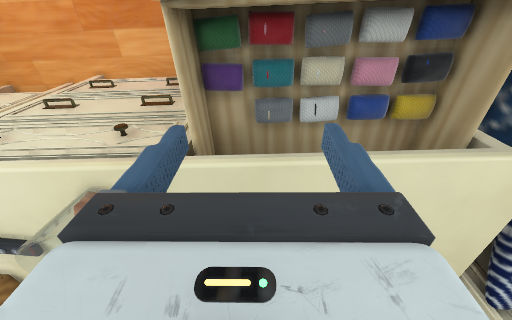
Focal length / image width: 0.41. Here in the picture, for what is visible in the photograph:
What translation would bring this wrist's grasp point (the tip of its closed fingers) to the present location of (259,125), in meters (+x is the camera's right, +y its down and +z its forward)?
(0.012, -0.087, 0.501)

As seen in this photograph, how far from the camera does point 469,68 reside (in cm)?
49.8

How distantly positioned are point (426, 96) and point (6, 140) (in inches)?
44.12

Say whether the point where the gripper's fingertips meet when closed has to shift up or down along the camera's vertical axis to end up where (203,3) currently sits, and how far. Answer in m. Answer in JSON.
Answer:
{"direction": "up", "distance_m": 0.245}

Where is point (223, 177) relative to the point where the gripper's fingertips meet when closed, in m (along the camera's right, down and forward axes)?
(-0.063, 0.053, 0.273)

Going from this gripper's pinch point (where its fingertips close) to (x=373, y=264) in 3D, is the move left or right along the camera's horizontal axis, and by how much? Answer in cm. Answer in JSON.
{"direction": "right", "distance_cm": 3.1}

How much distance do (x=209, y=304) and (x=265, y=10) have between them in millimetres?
567

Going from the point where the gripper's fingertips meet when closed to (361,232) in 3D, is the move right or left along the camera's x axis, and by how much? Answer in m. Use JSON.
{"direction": "right", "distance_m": 0.032}

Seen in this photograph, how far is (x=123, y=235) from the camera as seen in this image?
2.54 inches

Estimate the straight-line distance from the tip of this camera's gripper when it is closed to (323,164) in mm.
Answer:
286

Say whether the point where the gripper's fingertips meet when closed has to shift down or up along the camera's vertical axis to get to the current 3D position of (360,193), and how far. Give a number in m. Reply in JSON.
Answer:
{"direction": "down", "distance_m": 0.029}

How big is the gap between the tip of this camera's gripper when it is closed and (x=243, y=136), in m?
0.526

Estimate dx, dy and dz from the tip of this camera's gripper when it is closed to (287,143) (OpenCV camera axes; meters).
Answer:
(0.102, -0.035, 0.535)

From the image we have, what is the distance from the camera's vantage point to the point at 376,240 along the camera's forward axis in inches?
2.46

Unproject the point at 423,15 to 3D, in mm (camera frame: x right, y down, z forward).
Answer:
(370, -319, 484)

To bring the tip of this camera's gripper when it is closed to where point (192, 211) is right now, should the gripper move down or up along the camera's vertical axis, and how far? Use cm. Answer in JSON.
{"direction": "down", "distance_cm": 3.5}

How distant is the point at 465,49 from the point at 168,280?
2.413ft

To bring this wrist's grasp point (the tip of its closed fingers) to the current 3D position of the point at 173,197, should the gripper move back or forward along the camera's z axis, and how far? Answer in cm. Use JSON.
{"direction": "back", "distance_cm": 8.5}

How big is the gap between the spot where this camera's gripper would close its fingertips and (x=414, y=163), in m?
0.391

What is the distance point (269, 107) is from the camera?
0.583 metres
